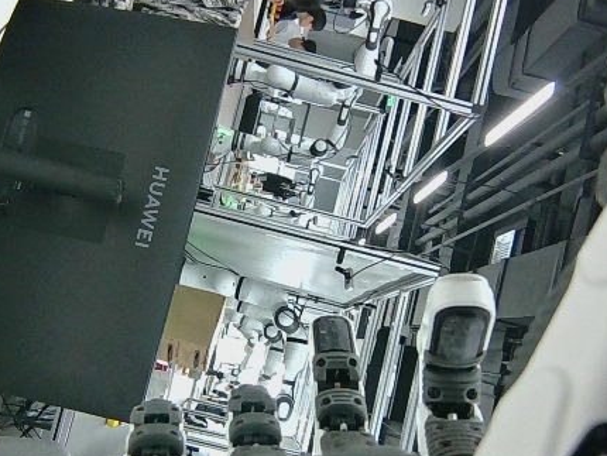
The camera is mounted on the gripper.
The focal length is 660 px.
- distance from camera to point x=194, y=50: 86.4 cm
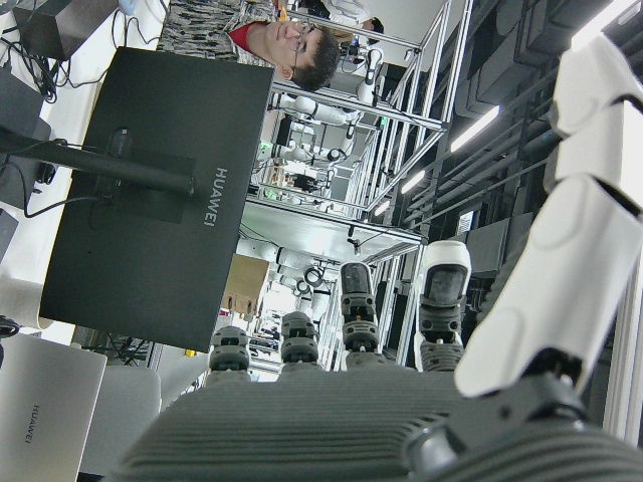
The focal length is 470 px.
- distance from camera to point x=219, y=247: 78.9 cm
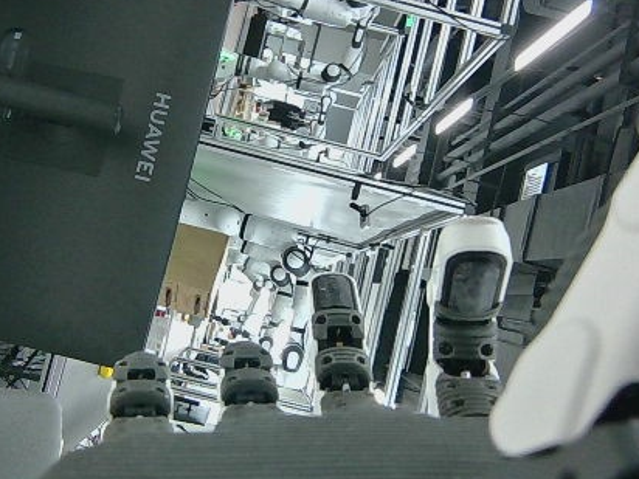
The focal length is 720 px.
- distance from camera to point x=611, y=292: 9.8 cm
